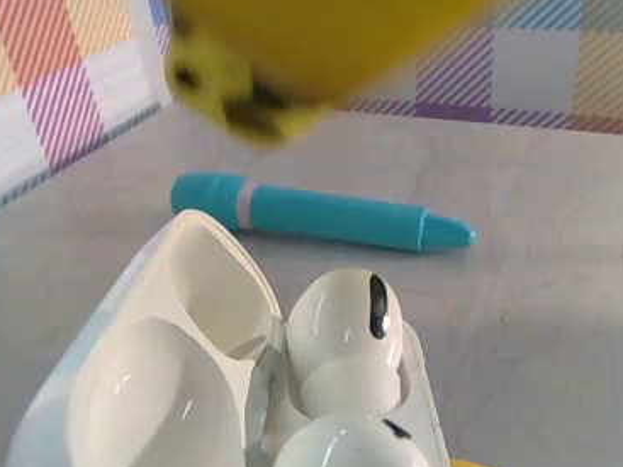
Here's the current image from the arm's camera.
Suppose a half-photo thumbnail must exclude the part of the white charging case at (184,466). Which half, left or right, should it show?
right
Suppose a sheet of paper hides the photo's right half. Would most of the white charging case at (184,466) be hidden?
no
